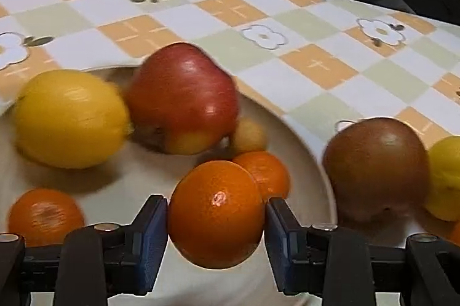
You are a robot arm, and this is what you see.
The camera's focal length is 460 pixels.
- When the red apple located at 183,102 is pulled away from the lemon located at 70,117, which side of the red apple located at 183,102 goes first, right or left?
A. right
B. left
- A. right
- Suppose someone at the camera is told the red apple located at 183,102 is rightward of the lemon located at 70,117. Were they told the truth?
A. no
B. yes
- B. yes
